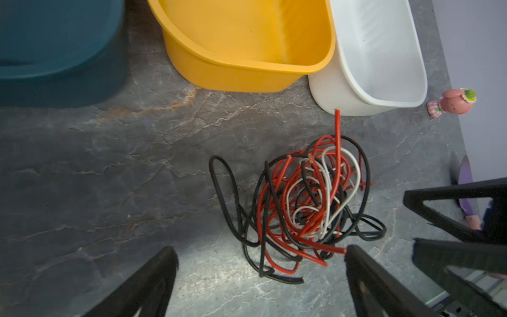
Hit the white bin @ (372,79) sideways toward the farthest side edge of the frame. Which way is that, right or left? Left
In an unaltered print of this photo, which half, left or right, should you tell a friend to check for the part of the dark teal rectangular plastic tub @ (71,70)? Left
